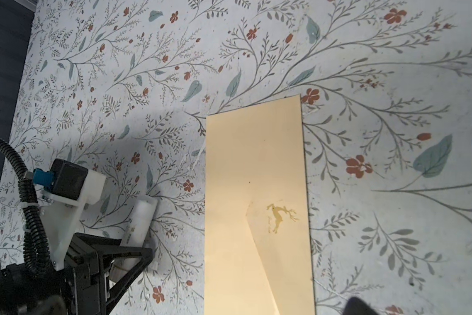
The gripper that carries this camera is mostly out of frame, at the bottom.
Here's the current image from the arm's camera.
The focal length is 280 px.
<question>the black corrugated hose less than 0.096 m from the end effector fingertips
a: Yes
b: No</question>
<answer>b</answer>
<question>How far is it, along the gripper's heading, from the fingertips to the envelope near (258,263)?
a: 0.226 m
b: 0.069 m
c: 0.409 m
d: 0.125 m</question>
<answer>d</answer>
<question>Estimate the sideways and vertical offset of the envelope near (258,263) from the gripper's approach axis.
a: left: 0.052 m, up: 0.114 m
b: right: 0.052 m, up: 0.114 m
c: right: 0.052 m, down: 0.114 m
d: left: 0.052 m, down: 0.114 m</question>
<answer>c</answer>
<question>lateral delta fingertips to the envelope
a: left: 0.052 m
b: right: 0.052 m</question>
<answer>b</answer>
